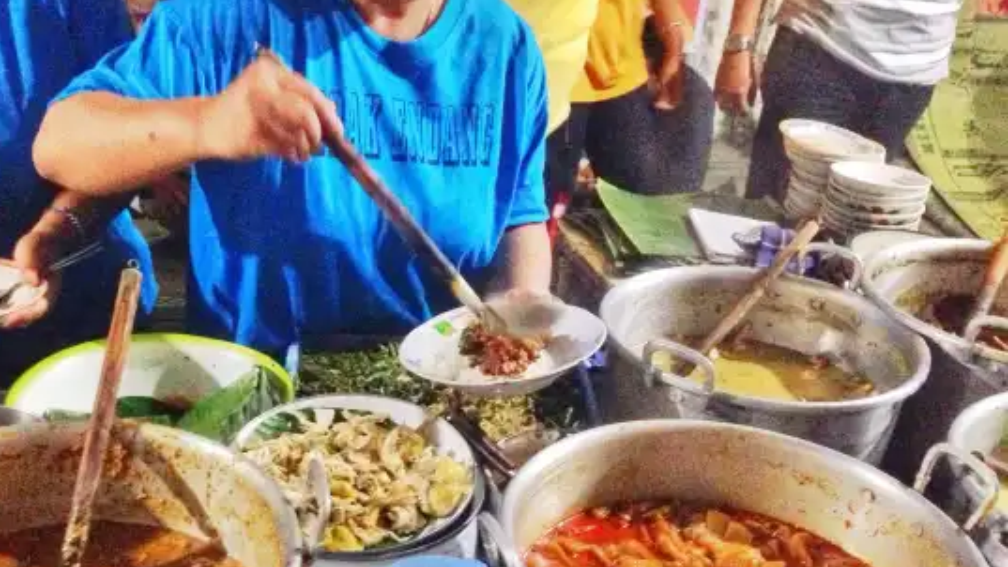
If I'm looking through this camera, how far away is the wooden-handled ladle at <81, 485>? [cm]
113
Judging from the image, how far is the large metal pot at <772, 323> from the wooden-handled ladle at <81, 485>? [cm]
87
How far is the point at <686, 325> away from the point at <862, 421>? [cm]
35
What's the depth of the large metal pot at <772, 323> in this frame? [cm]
163
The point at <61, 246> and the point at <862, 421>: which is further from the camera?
point at <61, 246>
